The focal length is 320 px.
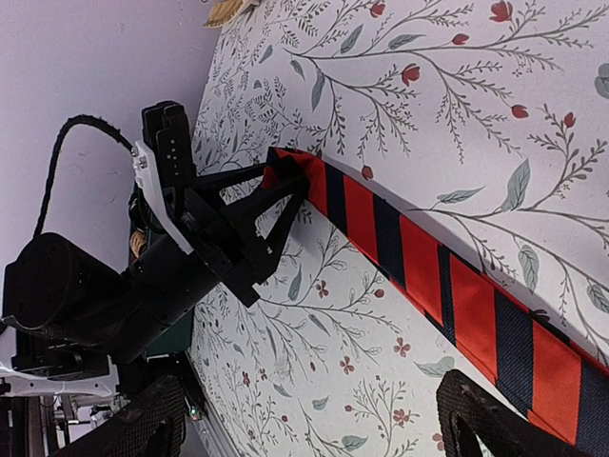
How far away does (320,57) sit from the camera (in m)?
0.266

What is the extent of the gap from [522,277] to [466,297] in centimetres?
3.1

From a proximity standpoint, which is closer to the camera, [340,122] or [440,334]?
[440,334]

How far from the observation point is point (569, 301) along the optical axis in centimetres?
11.3

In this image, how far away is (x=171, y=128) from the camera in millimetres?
170

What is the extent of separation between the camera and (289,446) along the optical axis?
278 mm

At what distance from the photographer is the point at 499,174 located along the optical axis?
145 mm

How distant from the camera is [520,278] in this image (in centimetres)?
13.4

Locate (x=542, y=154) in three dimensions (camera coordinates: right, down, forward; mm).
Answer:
(115, -35, 126)

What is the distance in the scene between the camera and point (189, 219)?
21.7cm

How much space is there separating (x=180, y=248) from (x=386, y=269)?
13.9 centimetres

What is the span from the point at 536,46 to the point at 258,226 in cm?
28.8

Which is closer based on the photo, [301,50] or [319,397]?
[319,397]

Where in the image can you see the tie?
[427,275]

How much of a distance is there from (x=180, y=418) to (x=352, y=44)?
268mm

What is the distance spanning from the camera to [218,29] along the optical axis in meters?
0.539

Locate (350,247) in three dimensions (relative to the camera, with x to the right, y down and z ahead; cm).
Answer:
(3.2, 1.5, 23.0)

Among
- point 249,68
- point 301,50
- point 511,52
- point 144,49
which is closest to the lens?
point 511,52
